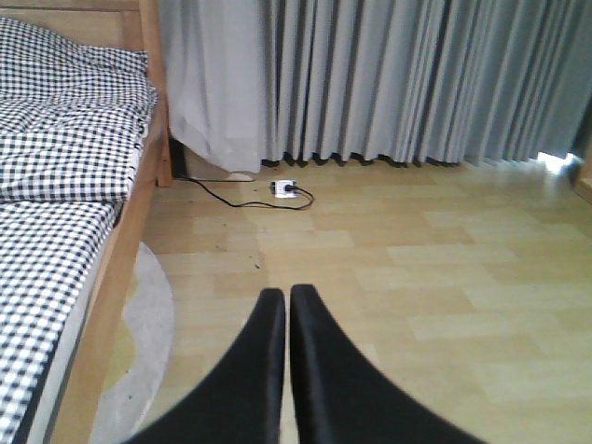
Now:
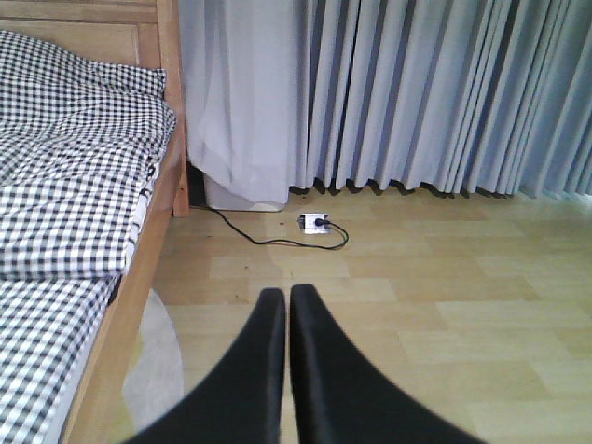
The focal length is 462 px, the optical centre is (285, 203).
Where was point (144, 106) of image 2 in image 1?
[131, 82]
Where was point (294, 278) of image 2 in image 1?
[267, 232]
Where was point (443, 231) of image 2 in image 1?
[396, 193]
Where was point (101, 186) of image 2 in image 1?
[103, 135]
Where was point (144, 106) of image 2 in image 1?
[130, 82]
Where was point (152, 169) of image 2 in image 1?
[142, 128]
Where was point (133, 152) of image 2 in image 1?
[126, 113]
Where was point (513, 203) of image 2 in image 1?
[458, 170]
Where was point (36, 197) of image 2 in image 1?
[53, 141]
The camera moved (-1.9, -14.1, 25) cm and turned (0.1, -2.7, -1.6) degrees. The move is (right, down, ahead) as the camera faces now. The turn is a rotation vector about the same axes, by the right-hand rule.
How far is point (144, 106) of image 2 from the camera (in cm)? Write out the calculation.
In image 1: (131, 82)
Lens distortion: small
Corrected for the turn = (131, 82) rotated by (-0.1, 2.7, 1.6) degrees = (158, 81)
Disparity in y = 81 − 106 = -25 px
Pixels from centre = 81 − 203 = -122 px
Depth = (focal length × move down − pixels from centre × move ahead) / disparity = (462 × (-14.1) − (-122) × 25) / (-25) = (-6514.2 − (-3050)) / (-25) = -3464.2 / (-25) = 138.6 cm
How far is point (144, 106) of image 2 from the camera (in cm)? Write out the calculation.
In image 1: (130, 82)
Lens distortion: small
Corrected for the turn = (130, 82) rotated by (-0.1, 2.7, 1.6) degrees = (157, 81)
Disparity in y = 81 − 106 = -25 px
Pixels from centre = 81 − 203 = -122 px
Depth = (focal length × move down − pixels from centre × move ahead) / disparity = (462 × (-14.1) − (-122) × 25) / (-25) = (-6514.2 − (-3050)) / (-25) = -3464.2 / (-25) = 138.6 cm
